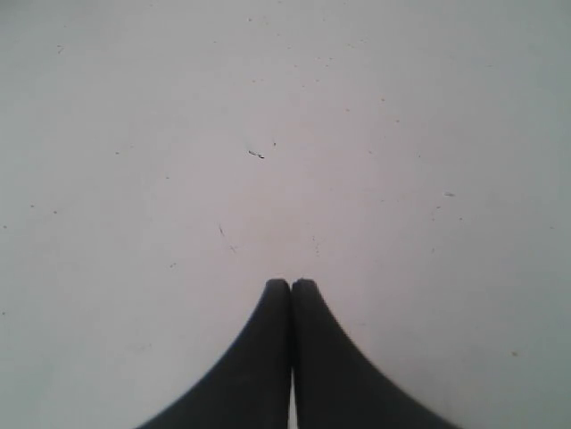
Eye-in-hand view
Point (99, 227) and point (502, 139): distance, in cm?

Approx. 28.1 centimeters.

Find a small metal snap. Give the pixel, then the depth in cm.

I can't spot any small metal snap.

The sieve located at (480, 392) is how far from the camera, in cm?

The camera can't see the sieve from here.

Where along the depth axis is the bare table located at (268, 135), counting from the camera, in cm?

Approx. 33.1 centimeters.

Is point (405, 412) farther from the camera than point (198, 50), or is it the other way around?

Point (198, 50).

